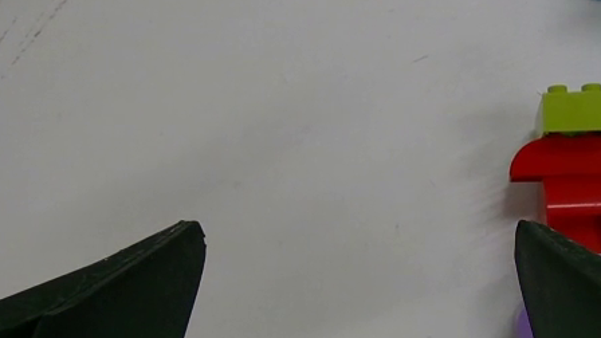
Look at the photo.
| measured fingertip distance to the yellow-green brick | 5.8 inches. |
